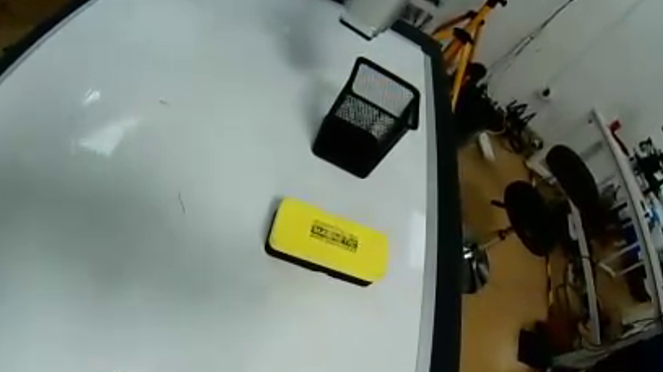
is the basket @ column 374, row 112 less than 6.5 inches across
Reply YES or NO. YES
Picture-wise, does getting the basket @ column 374, row 112 to the yellow eraser require moving it down or up? down
